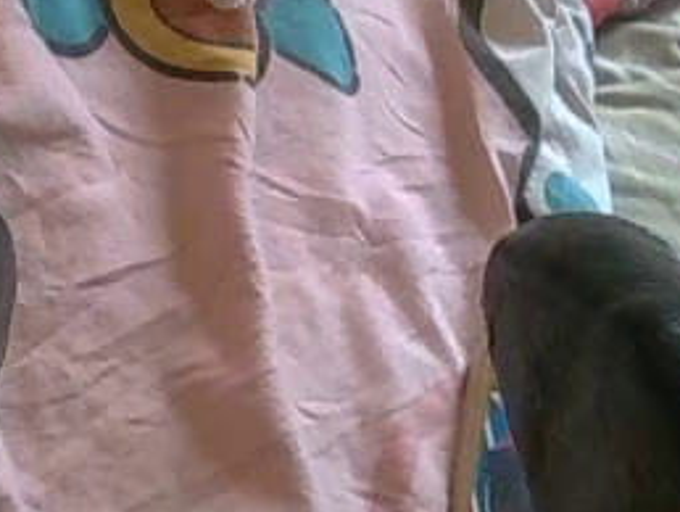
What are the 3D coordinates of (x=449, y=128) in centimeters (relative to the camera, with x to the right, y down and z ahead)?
(3.9, -4.7, 39.9)

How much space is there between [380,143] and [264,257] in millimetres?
85

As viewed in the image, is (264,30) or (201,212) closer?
(201,212)

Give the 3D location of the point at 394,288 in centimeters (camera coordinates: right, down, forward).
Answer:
(1.6, 1.0, 34.3)

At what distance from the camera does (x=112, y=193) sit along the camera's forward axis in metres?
0.30

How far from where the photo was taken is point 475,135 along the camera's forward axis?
395 mm

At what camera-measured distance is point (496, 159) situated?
389mm

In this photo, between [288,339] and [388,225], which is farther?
[388,225]

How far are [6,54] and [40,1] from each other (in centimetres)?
2.8

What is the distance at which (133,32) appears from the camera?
332 mm

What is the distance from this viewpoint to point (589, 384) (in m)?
0.09

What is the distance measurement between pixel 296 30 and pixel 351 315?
0.11 meters

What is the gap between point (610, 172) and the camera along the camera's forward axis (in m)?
0.45

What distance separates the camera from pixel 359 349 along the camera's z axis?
32.4 centimetres

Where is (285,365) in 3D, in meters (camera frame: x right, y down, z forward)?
(-0.016, 0.031, 0.304)

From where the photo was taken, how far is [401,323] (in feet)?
1.10

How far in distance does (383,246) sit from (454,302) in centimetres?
2.9

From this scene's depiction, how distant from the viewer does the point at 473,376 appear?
13.19 inches

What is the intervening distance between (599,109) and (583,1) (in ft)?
0.17
